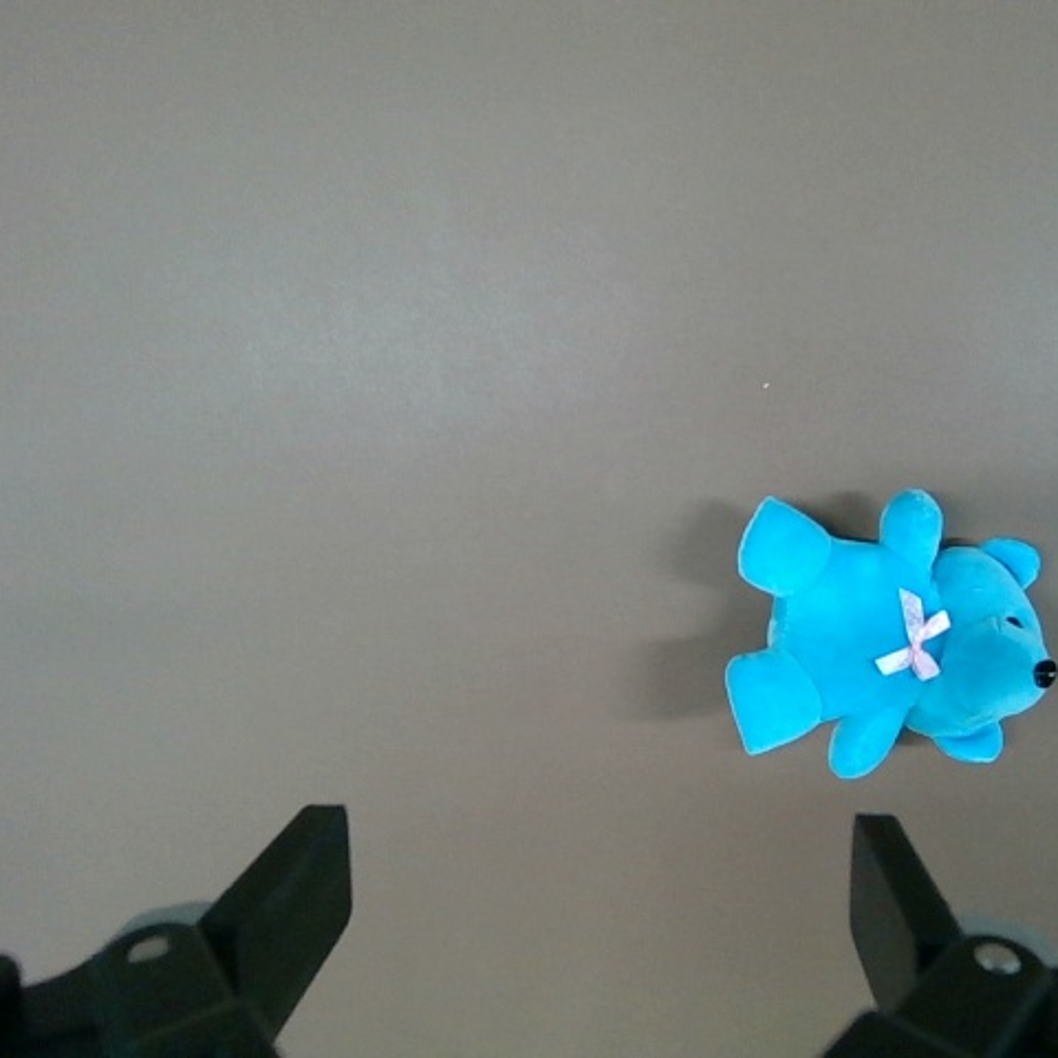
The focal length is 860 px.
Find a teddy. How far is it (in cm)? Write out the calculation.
Position in the image: (889, 649)
Opposite edges: (768, 640), (1041, 626)
Size in the image = sqrt((1041 - 768)^2 + (640 - 626)^2) = 273 px
Real size: about 15.9 cm
Depth = focal length * real size / size in the image = 860 * 15.9 / 273 = 50.1 cm
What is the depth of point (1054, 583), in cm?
54.2
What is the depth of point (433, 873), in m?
0.594
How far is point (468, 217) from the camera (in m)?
0.522
